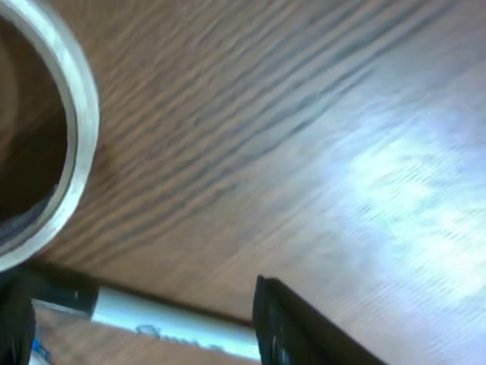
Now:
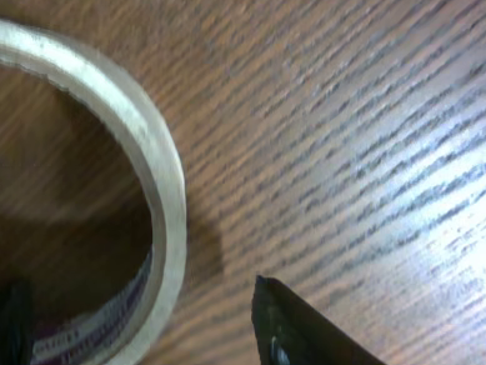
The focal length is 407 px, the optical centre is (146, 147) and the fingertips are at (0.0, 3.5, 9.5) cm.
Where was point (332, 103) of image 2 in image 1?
[214, 37]
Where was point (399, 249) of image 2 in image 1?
[264, 155]
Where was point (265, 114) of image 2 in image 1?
[162, 45]
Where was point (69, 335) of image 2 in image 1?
out of view
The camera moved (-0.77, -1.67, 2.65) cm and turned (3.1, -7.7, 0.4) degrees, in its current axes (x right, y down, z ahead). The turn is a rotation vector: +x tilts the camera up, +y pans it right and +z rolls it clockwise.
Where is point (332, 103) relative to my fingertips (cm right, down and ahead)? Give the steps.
Match in image 1: (214, 37)
Lens distortion: small
Without the rotation = (214, 37) rotated by (-3.1, 7.7, -0.4) degrees = (270, 57)
Parallax in x = 270 - 332 = -62 px
Pixels from centre = 270 - 146 = 124 px
Depth = (focal length * move right - pixels from centre * move ahead) / parallax = (407 * (-0.77) - 124 * 2.65) / (-62) = (-313.39 - 328.6) / (-62) = -641.99 / (-62) = 10.4 cm
Right of the camera = (x - centre x) * depth / focal length = (332 - 146) * 10.4 / 407 = 4.8 cm
Down from the camera = (y - centre y) * depth / focal length = (103 - 147) * 10.4 / 407 = -1.1 cm
From the fingertips = (right, down, depth) - fingertips = (4.8, -1.1, 10.4) - (0.0, 3.5, 9.5) = (4.8, -4.6, 0.9) cm
If I closed now, would that point be between the fingertips? no
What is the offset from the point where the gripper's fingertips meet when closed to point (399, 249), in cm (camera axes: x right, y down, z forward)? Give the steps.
Match in image 1: (264, 155)
Lens distortion: small
Without the rotation = (264, 155) rotated by (-3.1, 7.7, -0.4) degrees = (327, 177)
Parallax in x = 327 - 399 = -72 px
Pixels from centre = 327 - 146 = 181 px
Depth = (focal length * move right - pixels from centre * move ahead) / parallax = (407 * (-0.77) - 181 * 2.65) / (-72) = (-313.39 - 479.65) / (-72) = -793.04 / (-72) = 11.0 cm
Right of the camera = (x - centre x) * depth / focal length = (399 - 146) * 11.0 / 407 = 6.8 cm
Down from the camera = (y - centre y) * depth / focal length = (249 - 147) * 11.0 / 407 = 2.8 cm
From the fingertips = (right, down, depth) - fingertips = (6.8, 2.8, 11.0) - (0.0, 3.5, 9.5) = (6.8, -0.7, 1.5) cm
If I closed now, would that point be between the fingertips? no
